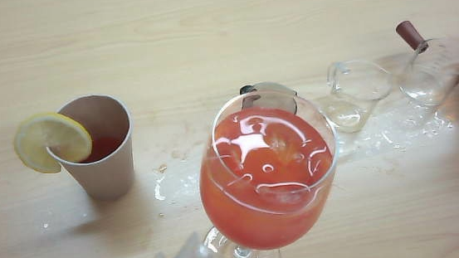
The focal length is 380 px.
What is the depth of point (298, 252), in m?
0.358
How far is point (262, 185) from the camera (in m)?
0.197
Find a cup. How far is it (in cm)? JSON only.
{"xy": [105, 174], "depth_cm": 33.5}
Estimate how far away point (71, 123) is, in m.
0.319
